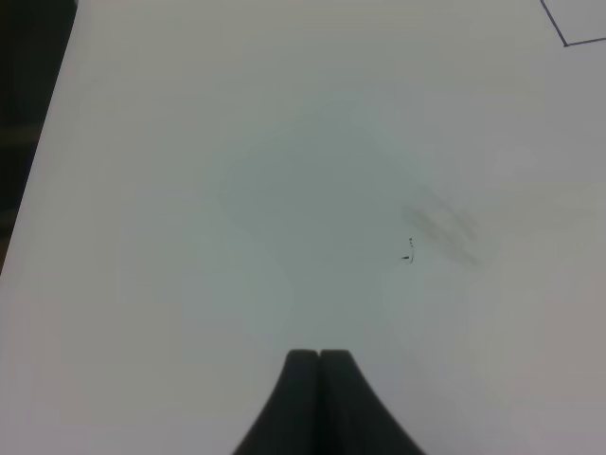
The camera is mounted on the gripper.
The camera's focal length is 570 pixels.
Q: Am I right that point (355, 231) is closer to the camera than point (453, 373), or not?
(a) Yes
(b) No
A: b
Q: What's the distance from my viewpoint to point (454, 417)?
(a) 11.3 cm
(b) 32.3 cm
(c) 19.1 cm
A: b
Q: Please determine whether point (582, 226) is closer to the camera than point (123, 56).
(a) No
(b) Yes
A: b
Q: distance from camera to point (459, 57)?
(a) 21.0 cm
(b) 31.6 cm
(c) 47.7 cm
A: c
